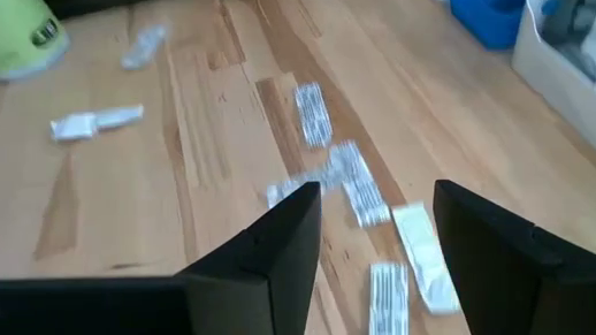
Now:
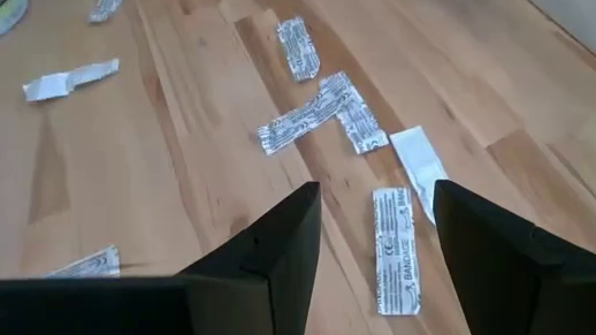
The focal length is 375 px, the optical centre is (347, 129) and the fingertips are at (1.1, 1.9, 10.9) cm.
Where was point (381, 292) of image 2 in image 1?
out of view
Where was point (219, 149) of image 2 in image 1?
[227, 204]
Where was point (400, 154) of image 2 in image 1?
[401, 230]
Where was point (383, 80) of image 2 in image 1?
[390, 154]
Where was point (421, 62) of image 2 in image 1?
[428, 140]
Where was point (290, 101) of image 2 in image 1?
[300, 166]
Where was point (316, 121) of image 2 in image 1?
[324, 188]
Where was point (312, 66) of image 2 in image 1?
[324, 133]
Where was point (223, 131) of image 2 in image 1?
[233, 187]
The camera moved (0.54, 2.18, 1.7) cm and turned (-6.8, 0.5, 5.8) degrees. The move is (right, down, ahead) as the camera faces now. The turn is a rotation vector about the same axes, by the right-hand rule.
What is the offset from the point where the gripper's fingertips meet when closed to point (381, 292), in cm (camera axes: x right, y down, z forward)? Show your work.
Match in image 1: out of view, so can't triangulate
Depth by eye ~ 24.7 cm
Right of the camera = (x - centre x) * depth / focal length = (381 - 347) * 24.7 / 375 = 2.2 cm
Down from the camera = (y - centre y) * depth / focal length = (292 - 129) * 24.7 / 375 = 10.7 cm
Offset = (right, down, depth) - fingertips = (2.2, 10.7, 24.7) - (1.1, 1.9, 10.9) = (1.1, 8.8, 13.8) cm
Between the fingers? no
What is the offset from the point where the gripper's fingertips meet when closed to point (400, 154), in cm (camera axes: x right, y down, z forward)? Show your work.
Match in image 1: (401, 230)
Lens distortion: small
Corrected for the turn = (401, 230) rotated by (6.8, -0.5, -5.8) degrees = (404, 178)
Shift in y = 178 - 154 = 24 px
Pixels from centre = 178 - 129 = 49 px
Depth = (focal length * move down - pixels from centre * move ahead) / shift = (375 * 2.18 - 49 * 1.7) / 24 = (817.5 - 83.3) / 24 = 734.2 / 24 = 30.6 cm
Right of the camera = (x - centre x) * depth / focal length = (400 - 347) * 30.6 / 375 = 4.3 cm
Down from the camera = (y - centre y) * depth / focal length = (154 - 129) * 30.6 / 375 = 2.0 cm
Offset = (right, down, depth) - fingertips = (4.3, 2.0, 30.6) - (1.1, 1.9, 10.9) = (3.2, 0.1, 19.7) cm
Between the fingers? no
